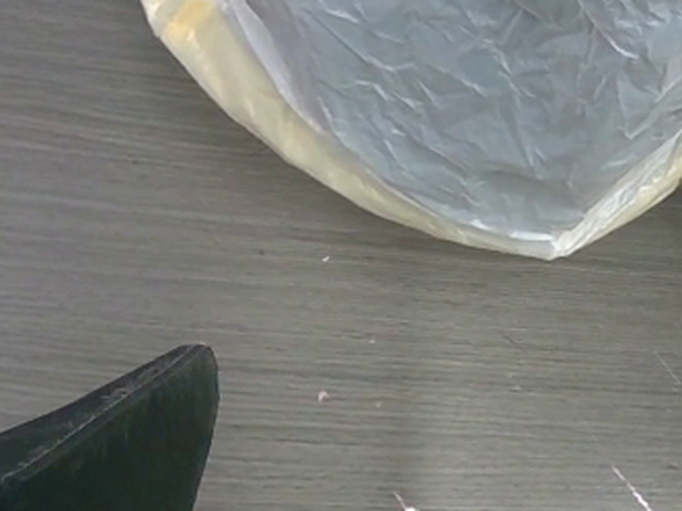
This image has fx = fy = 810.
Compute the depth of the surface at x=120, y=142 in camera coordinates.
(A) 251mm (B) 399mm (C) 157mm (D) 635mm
B
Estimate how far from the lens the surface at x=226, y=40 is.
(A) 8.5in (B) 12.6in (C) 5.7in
B
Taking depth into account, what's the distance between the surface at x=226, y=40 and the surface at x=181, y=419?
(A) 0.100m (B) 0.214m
B
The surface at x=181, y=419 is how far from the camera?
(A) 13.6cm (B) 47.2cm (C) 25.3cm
A
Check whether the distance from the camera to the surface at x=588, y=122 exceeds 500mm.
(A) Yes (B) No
B
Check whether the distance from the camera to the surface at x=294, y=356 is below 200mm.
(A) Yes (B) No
B
